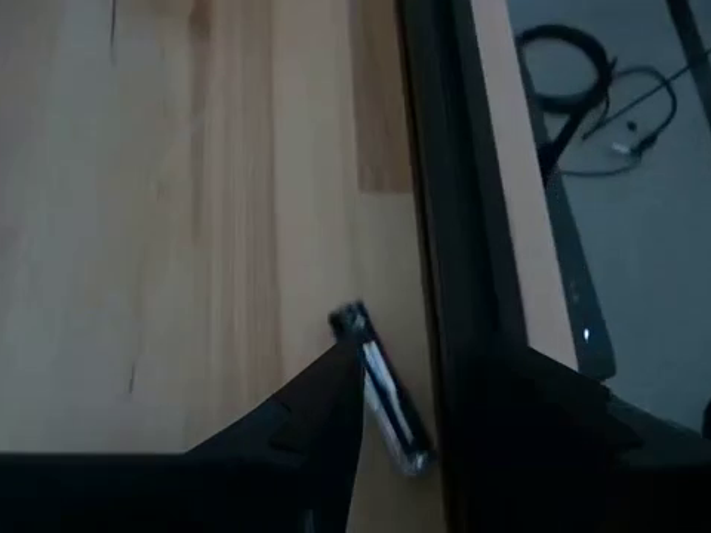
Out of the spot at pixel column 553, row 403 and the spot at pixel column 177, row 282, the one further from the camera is the spot at pixel column 177, row 282.
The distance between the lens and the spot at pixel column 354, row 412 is 87 mm.
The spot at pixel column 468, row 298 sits 117 mm from the camera.
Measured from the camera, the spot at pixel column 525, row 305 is 117 mm away.
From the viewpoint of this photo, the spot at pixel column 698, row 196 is 1160 mm away.
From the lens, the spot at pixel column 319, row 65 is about 156 mm away.
